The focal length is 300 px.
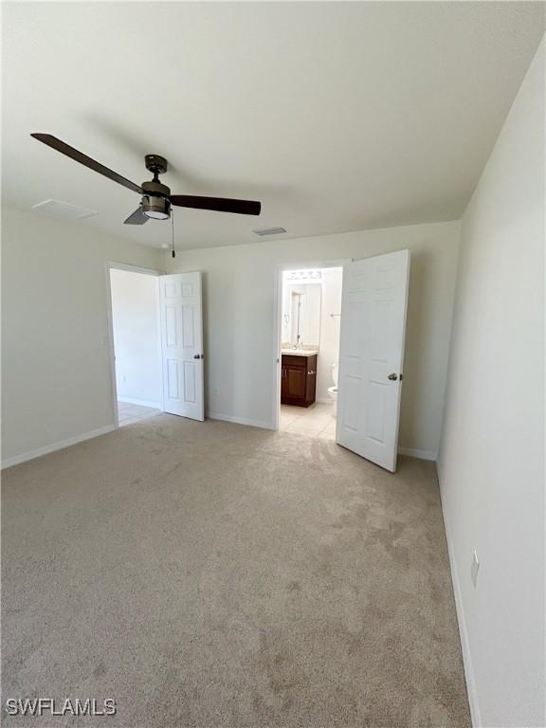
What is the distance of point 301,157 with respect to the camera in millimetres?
1854

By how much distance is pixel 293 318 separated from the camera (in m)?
5.60

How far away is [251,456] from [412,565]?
1.80 metres

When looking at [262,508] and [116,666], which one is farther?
[262,508]

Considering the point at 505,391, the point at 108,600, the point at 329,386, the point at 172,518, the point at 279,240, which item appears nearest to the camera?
the point at 505,391

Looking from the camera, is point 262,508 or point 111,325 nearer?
point 262,508

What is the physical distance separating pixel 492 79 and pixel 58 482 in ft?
12.9

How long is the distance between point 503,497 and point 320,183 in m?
2.19

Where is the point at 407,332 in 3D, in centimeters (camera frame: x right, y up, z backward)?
(146, 35, -321)

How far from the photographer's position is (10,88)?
136cm

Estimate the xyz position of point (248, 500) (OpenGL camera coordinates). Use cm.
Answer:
(-20, -112, -242)

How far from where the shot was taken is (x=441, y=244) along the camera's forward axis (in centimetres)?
297

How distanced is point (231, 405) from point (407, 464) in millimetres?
2403

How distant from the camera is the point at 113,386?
3.86 metres

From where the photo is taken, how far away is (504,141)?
57.8 inches

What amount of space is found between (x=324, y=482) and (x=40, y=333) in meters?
3.27

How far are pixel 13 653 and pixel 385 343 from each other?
3119mm

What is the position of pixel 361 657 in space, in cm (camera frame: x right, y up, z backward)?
(39, -129, -130)

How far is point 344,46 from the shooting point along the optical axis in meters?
1.12

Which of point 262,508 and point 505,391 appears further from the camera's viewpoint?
point 262,508

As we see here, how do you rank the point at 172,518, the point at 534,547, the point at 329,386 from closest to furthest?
the point at 534,547 → the point at 172,518 → the point at 329,386

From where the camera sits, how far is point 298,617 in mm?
1475

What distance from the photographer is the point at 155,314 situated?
4.71 m
